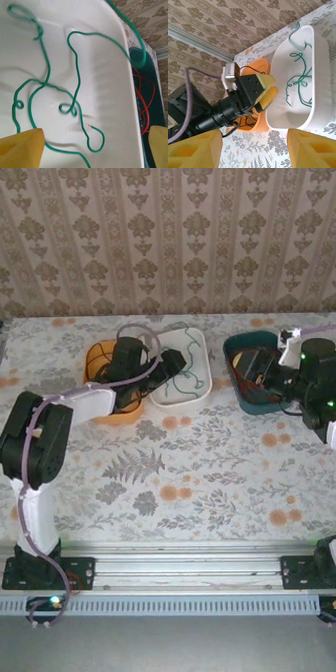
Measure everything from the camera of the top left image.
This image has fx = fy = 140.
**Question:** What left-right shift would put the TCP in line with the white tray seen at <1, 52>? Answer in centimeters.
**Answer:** left 10.0

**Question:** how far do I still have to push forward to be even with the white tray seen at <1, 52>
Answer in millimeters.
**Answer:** 75

